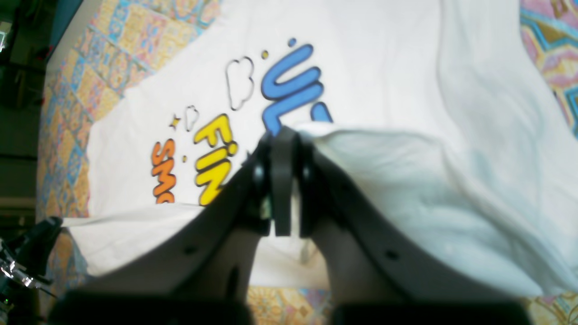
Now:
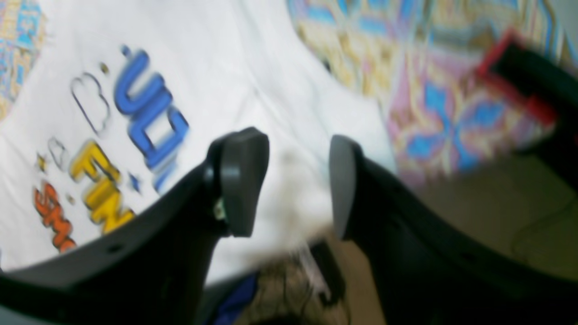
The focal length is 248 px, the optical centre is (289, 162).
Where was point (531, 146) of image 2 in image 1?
out of view
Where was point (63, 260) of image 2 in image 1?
on the gripper
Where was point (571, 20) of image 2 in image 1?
out of view
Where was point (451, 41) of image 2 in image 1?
out of view
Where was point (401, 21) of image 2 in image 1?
out of view
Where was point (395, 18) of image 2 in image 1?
out of view
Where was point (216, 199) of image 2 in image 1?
on the gripper
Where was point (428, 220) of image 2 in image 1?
on the gripper
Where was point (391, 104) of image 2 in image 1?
out of view
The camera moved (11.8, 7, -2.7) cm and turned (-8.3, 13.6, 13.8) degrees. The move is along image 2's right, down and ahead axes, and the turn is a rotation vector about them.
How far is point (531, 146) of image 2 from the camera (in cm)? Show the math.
Match in image 1: out of view, so can't triangulate
Depth by eye ≈ 15.6 cm
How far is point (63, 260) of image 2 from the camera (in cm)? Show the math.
Match in image 1: it moves with the camera, so can't triangulate
Depth by eye ≈ 5.1 cm
